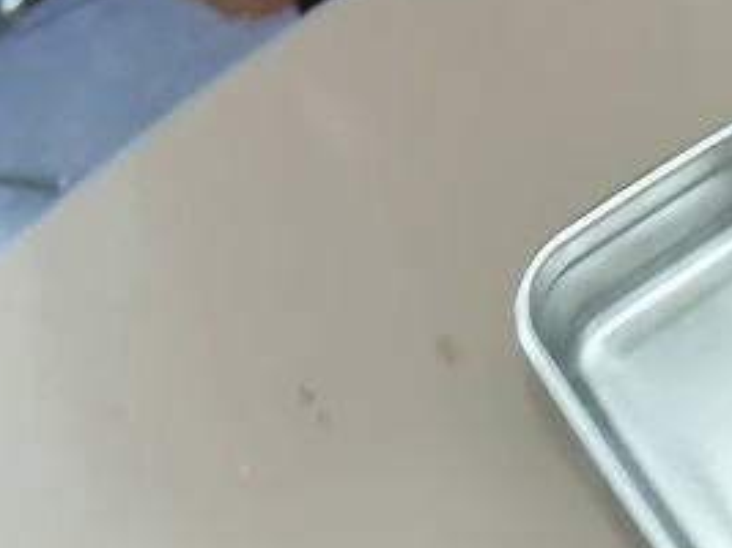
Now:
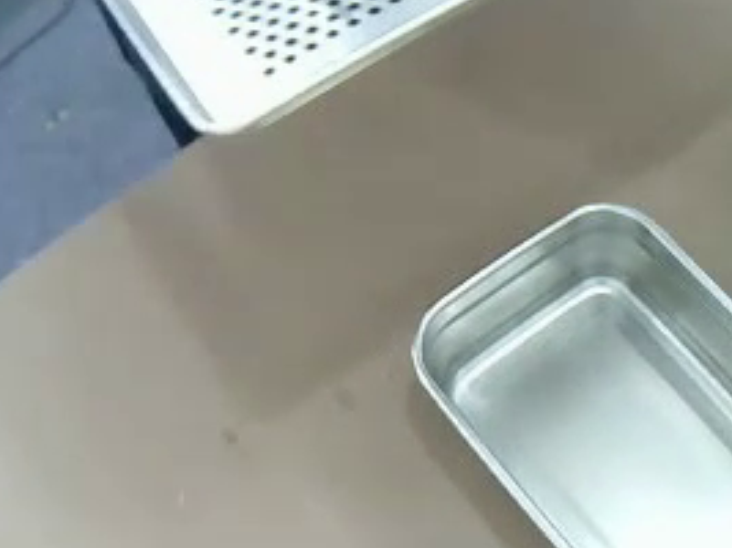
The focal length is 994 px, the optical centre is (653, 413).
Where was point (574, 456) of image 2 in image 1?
[731, 443]
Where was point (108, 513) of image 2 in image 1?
[162, 479]
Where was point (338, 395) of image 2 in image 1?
[438, 347]
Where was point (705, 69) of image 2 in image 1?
out of view
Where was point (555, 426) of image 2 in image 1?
[710, 401]
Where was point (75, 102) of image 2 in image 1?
out of view
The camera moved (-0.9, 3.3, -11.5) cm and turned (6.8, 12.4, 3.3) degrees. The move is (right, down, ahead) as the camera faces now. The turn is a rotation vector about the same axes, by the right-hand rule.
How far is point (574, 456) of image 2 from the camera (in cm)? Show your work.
Match in image 1: (731, 443)
Lens distortion: small
Corrected for the turn = (731, 443) rotated by (-6.8, -12.4, -3.3) degrees = (519, 565)
Parallax in y = 565 - 456 = 109 px
Pixels from centre = 565 - 413 = 152 px
Depth = (focal length * move down - pixels from centre * move ahead) / parallax = (994 * 3.3 - 152 * (-11.5)) / 109 = (3280.2 - (-1748)) / 109 = 5028.2 / 109 = 46.1 cm
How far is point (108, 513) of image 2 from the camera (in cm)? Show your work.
Match in image 1: (162, 479)
Lens distortion: too large to triangulate
Depth ≈ 43.0 cm
